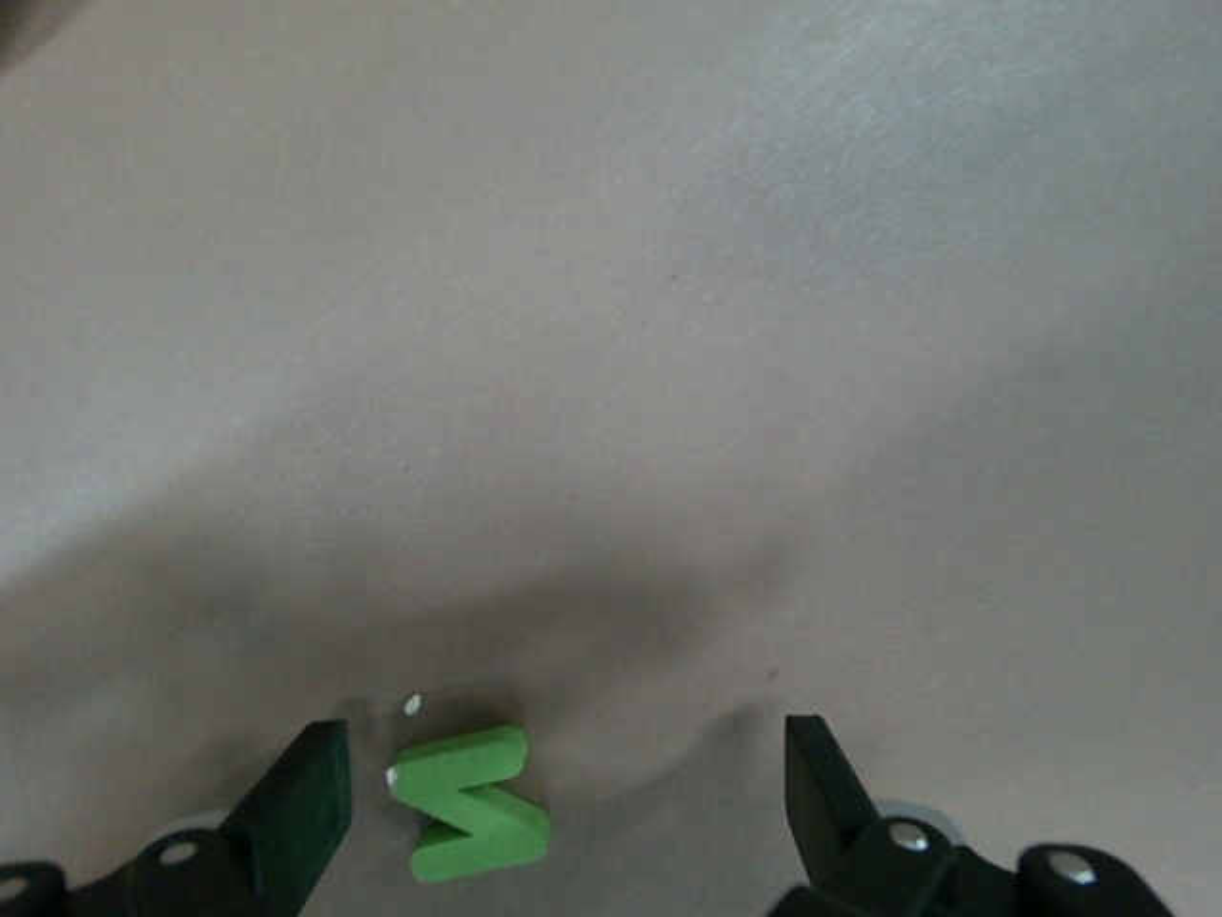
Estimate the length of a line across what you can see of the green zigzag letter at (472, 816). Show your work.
Real size ≈ 3.2 cm
Endpoints: (452, 737), (486, 871)
Size in the image = sqrt((486 - 452)^2 + (871 - 737)^2) = 138 px
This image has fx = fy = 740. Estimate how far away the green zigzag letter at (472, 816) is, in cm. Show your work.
Depth = focal length * real size / size in the image = 740 * 3.2 / 138 = 17.2 cm
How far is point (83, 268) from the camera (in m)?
0.16
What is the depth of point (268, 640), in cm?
16.8
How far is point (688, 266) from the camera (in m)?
0.15
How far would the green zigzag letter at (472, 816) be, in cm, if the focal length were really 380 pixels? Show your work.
Depth = focal length * real size / size in the image = 380 * 3.2 / 138 = 8.8 cm
